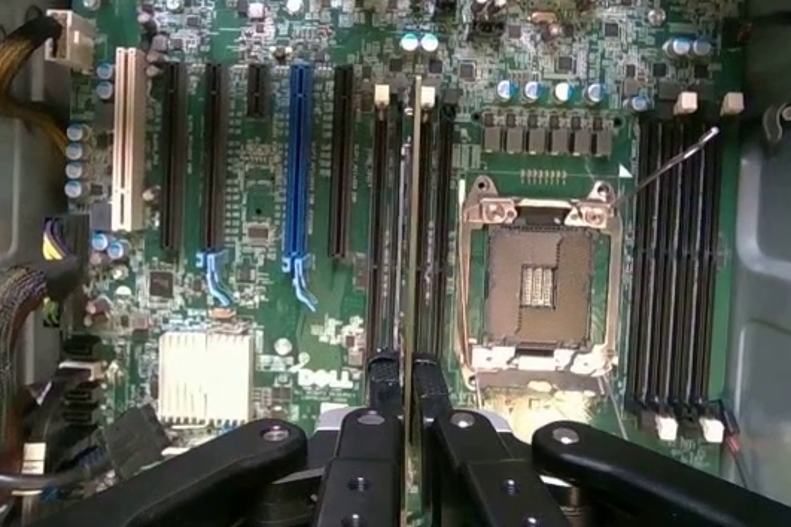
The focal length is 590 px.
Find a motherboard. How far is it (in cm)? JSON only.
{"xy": [258, 128], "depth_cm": 28.3}
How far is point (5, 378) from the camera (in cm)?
21.3
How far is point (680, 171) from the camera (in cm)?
27.2
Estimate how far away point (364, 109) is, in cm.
28.0
